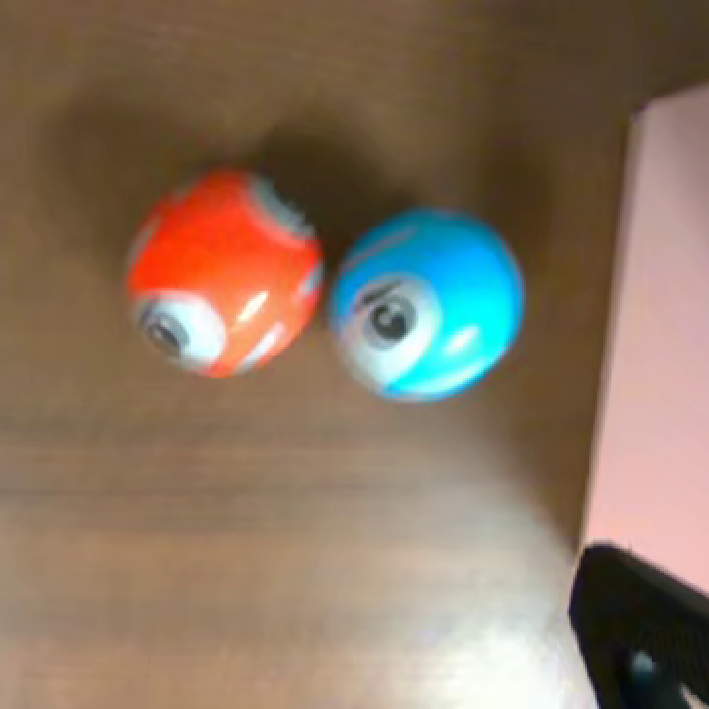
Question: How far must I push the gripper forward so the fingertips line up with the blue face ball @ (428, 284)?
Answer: It's 10.5 cm.

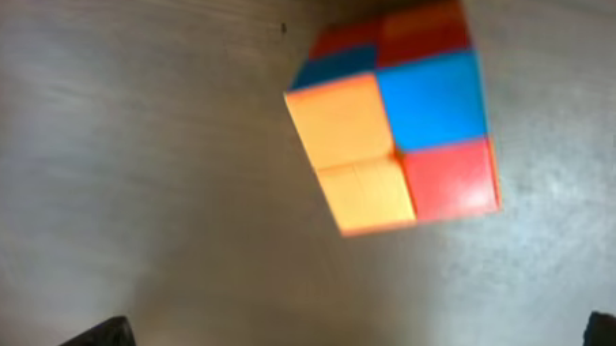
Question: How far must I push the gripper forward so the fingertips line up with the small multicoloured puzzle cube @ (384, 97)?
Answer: It's 3.8 cm.

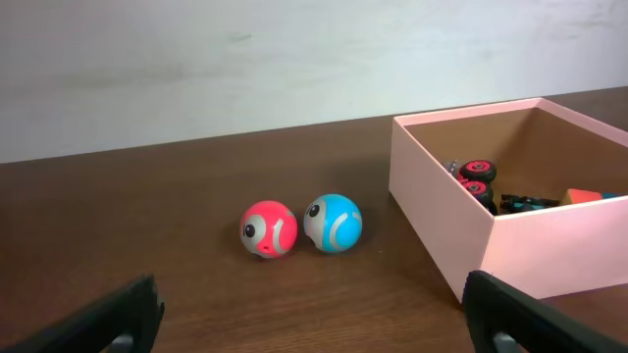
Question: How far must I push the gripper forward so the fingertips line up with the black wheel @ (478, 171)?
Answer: It's 22.5 cm.

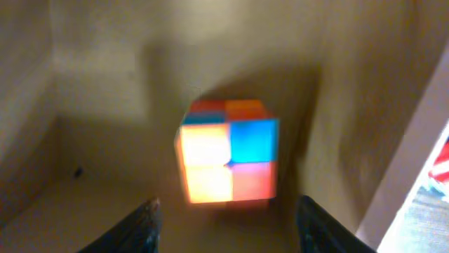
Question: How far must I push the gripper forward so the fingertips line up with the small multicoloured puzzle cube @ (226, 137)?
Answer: It's 3.3 cm.

